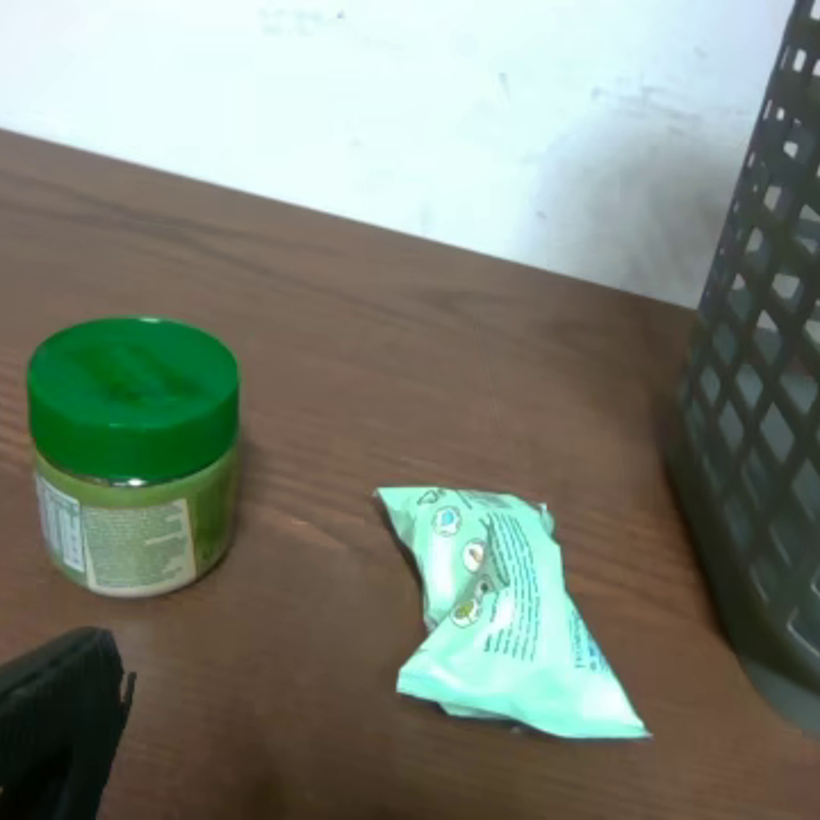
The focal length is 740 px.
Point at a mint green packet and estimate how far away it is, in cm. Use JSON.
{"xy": [506, 661], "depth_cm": 24.0}
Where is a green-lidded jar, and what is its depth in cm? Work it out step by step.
Pixel: (137, 374)
Edge pixels: (133, 317), (133, 595)
Size in pixels = 595 - 317 = 278 px
Actual size: about 9.9 cm
Depth = focal length * actual size / size in pixels = 740 * 9.9 / 278 = 26.4 cm
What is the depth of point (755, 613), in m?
0.294
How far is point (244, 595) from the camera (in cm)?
28.3
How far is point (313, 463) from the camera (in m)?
0.354
